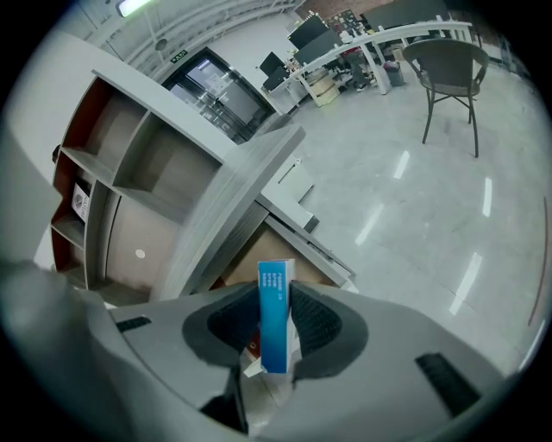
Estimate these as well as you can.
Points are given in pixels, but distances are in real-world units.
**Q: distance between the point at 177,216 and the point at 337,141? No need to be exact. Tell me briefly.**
It's about 148 cm.

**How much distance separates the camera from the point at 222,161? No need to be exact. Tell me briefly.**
It's 36 cm away.

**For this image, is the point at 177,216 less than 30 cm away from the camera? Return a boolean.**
false

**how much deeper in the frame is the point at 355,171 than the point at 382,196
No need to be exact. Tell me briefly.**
Looks like 21 cm.

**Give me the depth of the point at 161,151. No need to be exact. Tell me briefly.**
35 cm from the camera.

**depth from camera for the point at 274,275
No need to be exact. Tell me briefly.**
Roughly 10 cm from the viewpoint.

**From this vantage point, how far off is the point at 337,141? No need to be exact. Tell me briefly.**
115 cm.

